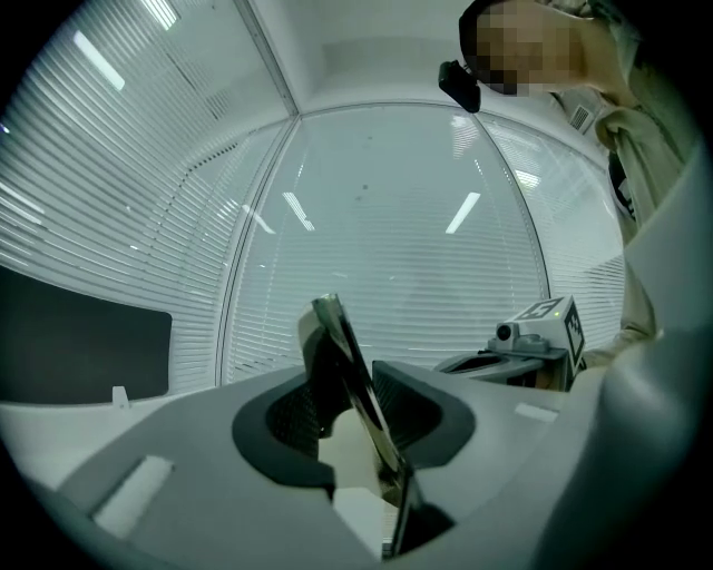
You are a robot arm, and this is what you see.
**Question:** How far does the camera sit from the point at <241, 324> in mm? A rough figure will do.
**Answer:** 578

**Question:** How far does the camera sit from the point at <435, 175> in mm? A rough figure will do.
**Answer:** 590

**Question:** How far does the camera sit from the point at <358, 285> in mm? A rough figure will do.
**Answer:** 526

